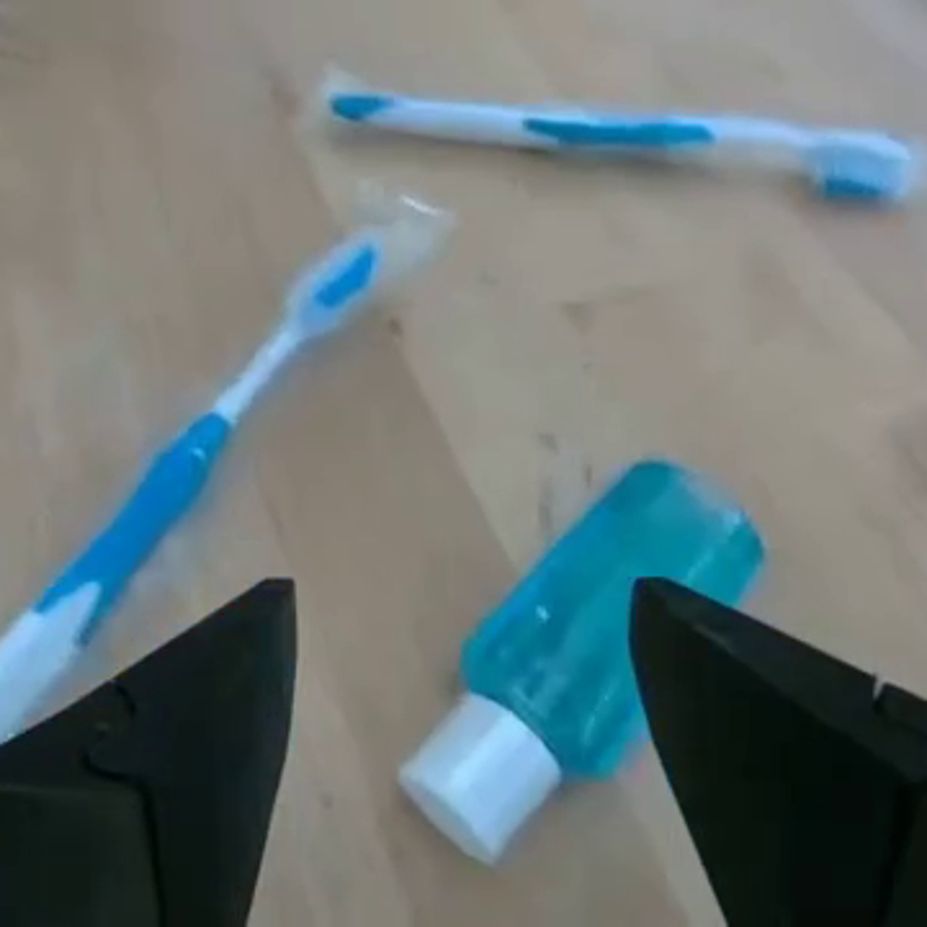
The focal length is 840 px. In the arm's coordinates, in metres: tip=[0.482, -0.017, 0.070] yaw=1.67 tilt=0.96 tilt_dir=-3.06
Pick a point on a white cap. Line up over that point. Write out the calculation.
White cap: at (480, 776)
Spot straight below the gripper: (431, 736)
Error right in the image ≈ 0.008 m
Error up in the image ≈ -0.008 m
Image right, in the arm's axes = (cos(yaw), sin(yaw)) = (cos(1.67), sin(1.67)) = (-0.099, 0.995)
Image up, in the arm's axes = (-sin(yaw), cos(yaw)) = (-0.995, -0.099)
Move = error right × image right + error up × image up = 0.008 × (-0.099, 0.995) + (-0.008) × (-0.995, -0.099) = (0.007, 0.009) m
Target = tip + move = (0.482, -0.017) + (0.007, 0.009) = (0.489, -0.008) m
Distance to move = √(0.007² + 0.009²) = 0.011 m
Already lined up (within 0.02 m)? 0.011 < 0.02, so yes
